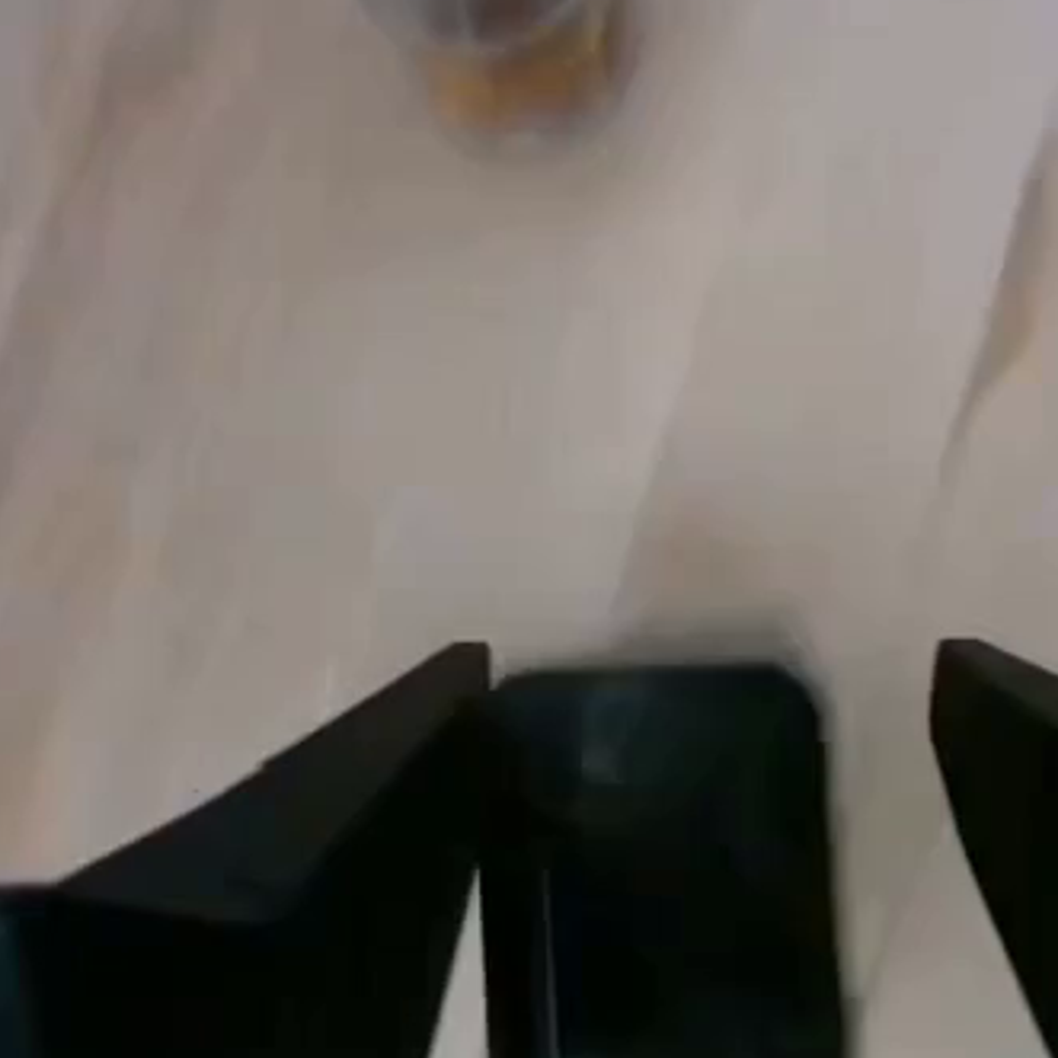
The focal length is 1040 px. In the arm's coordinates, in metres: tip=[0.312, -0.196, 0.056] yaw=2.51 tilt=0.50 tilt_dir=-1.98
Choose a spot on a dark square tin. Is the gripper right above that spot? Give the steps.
Dark square tin: at (660, 851)
Spot straight below the gripper: (686, 689)
Offset right in the picture: about -0.001 m
Offset up in the picture: about -0.012 m
Picture right, in the arm's axes = (cos(yaw), sin(yaw)) = (cos(2.51), sin(2.51)) = (-0.807, 0.590)
Picture up, in the arm's axes = (-sin(yaw), cos(yaw)) = (-0.590, -0.807)
Move = offset right * picture right + offset up * picture up = -0.001 * (-0.807, 0.590) + (-0.012) * (-0.590, -0.807) = (0.008, 0.009) m
Goal = tip + move = (0.312, -0.196) + (0.008, 0.009) = (0.320, -0.187) m
Length of the move = sqrt(0.008^2 + 0.009^2) = 0.012 m
Lined up (within 0.02 m)? 0.012 < 0.02, so yes
